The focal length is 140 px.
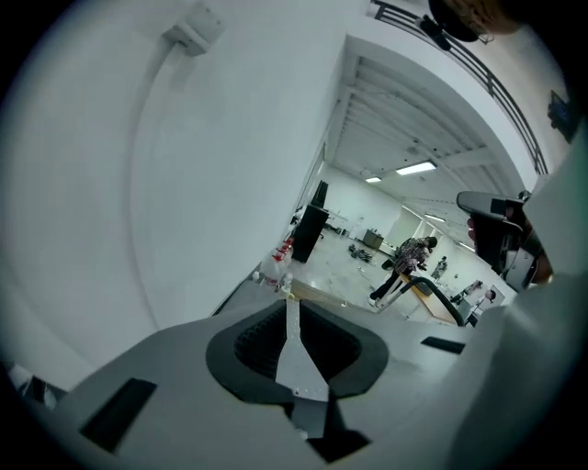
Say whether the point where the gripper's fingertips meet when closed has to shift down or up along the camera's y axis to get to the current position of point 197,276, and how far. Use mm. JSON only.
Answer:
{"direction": "down", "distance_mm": 113}

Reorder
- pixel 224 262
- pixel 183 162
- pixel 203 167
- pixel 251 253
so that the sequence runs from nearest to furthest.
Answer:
pixel 183 162
pixel 203 167
pixel 224 262
pixel 251 253

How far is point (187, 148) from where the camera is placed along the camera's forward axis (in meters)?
0.233

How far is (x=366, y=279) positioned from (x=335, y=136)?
137.86 inches

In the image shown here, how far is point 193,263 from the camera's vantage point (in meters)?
0.424

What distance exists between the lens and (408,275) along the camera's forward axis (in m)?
1.928

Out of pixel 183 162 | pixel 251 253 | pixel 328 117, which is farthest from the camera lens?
pixel 328 117

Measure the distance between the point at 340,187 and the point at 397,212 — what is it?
8.990 ft

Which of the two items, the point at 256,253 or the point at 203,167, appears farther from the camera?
the point at 256,253

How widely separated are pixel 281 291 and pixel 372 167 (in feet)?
15.237

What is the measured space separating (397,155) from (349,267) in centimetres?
285.1

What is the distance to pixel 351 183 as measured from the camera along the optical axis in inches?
206.56

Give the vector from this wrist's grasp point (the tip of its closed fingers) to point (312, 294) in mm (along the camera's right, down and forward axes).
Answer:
(264, 725, 1621)

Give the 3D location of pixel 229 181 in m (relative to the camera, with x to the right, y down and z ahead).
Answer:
(-0.214, -0.184, 0.433)

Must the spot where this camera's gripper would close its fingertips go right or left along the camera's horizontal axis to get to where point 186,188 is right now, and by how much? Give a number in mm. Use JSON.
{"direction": "left", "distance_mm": 267}

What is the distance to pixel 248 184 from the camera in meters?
0.561

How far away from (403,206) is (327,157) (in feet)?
12.692

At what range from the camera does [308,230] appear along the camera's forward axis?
239.2 centimetres

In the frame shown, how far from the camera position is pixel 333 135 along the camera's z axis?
272.1 centimetres

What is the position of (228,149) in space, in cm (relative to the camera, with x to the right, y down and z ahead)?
(-18.9, -25.6, 35.4)

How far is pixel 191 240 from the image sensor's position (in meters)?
0.376

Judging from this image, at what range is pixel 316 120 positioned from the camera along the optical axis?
103.3 centimetres

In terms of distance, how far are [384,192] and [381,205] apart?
55.1cm

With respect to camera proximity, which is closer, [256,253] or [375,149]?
[256,253]

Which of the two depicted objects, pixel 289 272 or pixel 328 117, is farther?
pixel 289 272

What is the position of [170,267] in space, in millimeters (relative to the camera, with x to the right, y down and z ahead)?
(-352, 94, 321)

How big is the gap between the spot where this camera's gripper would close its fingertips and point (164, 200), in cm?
34.1
